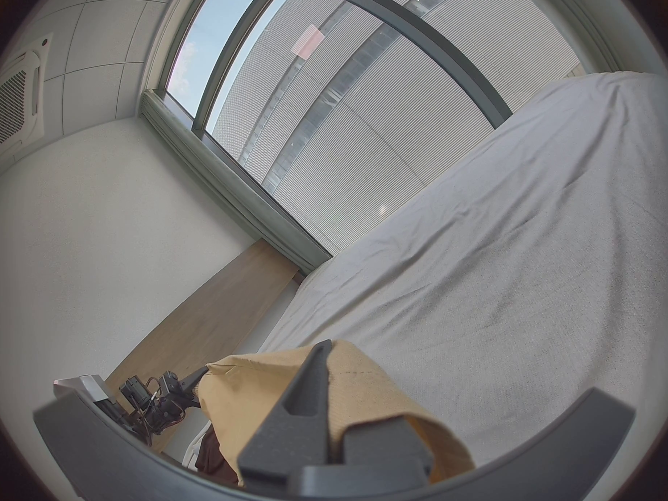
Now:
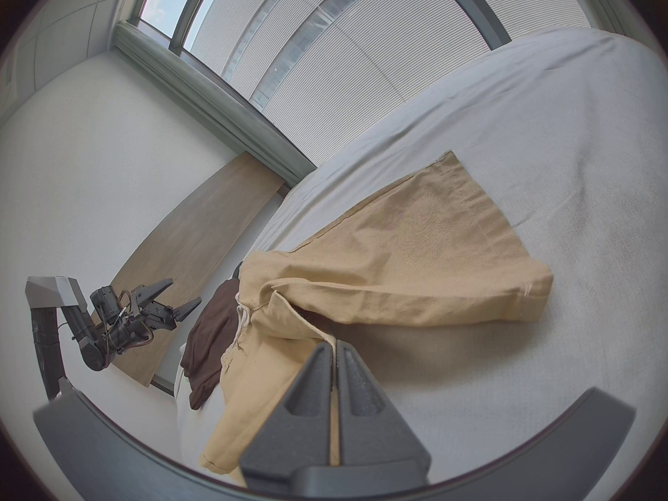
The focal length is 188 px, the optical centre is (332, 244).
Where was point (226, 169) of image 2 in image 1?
[243, 256]
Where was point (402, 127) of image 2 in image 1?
[414, 246]
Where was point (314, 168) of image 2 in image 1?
[328, 256]
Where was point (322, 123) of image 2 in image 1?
[335, 214]
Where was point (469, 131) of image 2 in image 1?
[484, 297]
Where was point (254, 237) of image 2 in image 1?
[268, 328]
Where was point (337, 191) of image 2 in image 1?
[350, 320]
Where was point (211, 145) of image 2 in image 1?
[229, 230]
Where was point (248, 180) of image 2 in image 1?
[263, 268]
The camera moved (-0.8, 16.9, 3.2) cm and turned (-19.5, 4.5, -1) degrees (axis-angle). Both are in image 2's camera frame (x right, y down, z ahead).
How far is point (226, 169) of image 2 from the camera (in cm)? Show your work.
In image 1: (243, 256)
Lens distortion: too large to triangulate
Depth ≈ 110.1 cm
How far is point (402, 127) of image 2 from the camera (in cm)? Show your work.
In image 1: (414, 246)
Lens distortion: too large to triangulate
Depth ≈ 46.3 cm
